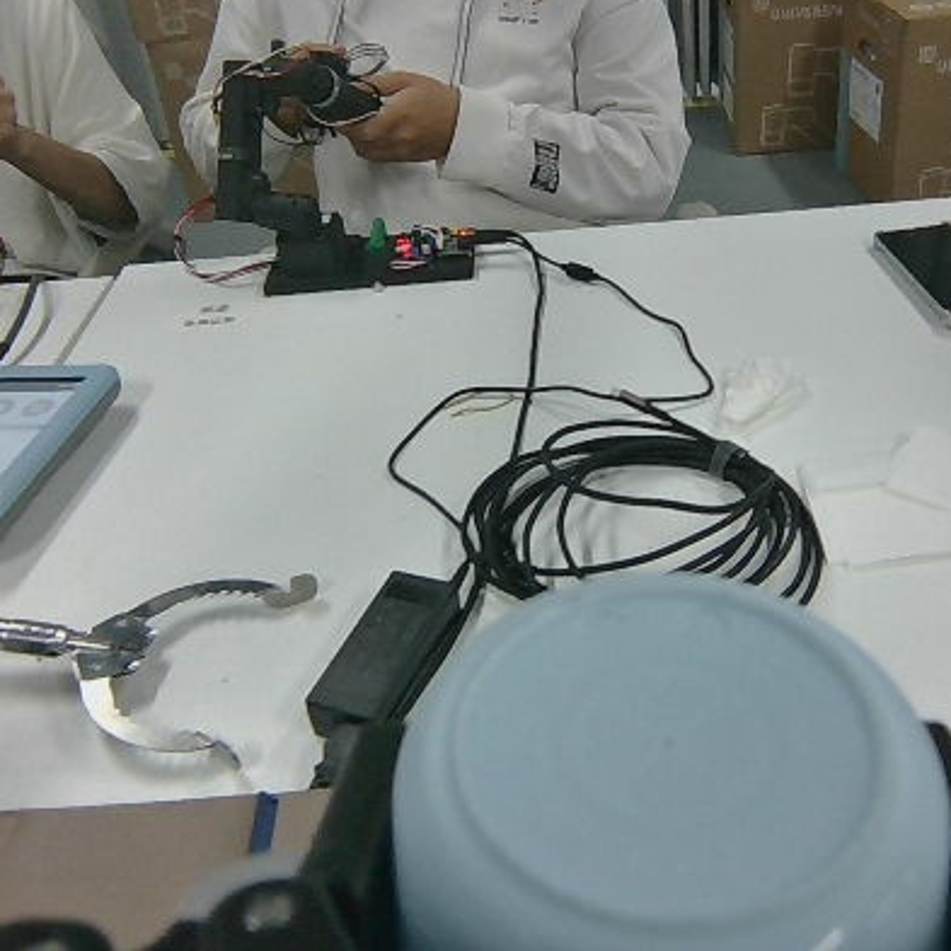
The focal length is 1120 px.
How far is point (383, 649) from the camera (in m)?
0.632
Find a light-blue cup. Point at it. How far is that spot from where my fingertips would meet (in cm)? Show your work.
Where the fingertips would meet: at (650, 787), depth: about 16.0 cm
Light-blue cup: at (649, 765), depth: about 11.9 cm
Ahead = object depth - fingertip depth = 11.9 - 16.0 = -4.1 cm
Right of the fingertips: about -0.3 cm
Down from the fingertips: about -1.8 cm
Total distance = sqrt(ahead^2 + right^2 + down^2) = sqrt((-4.1)^2 + (-0.3)^2 + (-1.8)^2) = 4.5 cm
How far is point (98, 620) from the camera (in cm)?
70.7
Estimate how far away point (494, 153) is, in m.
1.259
